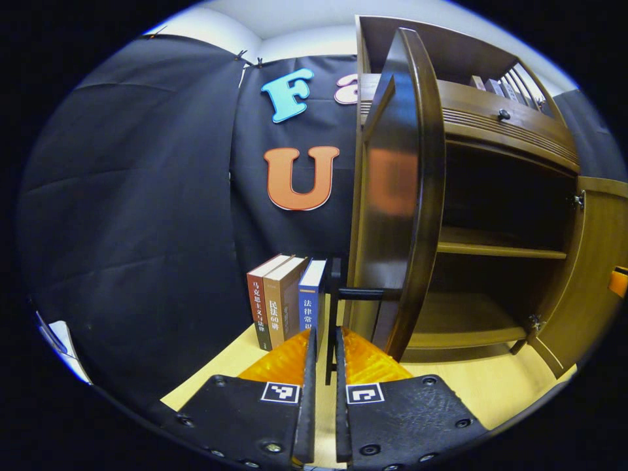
The depth of the spot at pixel (490, 299) is 462mm.
Measured from the camera, the spot at pixel (280, 139) is 745mm away.
The spot at pixel (270, 361) lies at roughly 89mm from the camera.
The range from the camera to the spot at pixel (476, 340) is 307mm.
Between the spot at pixel (428, 141) and the spot at pixel (296, 193), the greater distance from the camera belongs to the spot at pixel (296, 193).
The distance from the spot at pixel (490, 299) to the spot at pixel (476, 340) is 257mm.
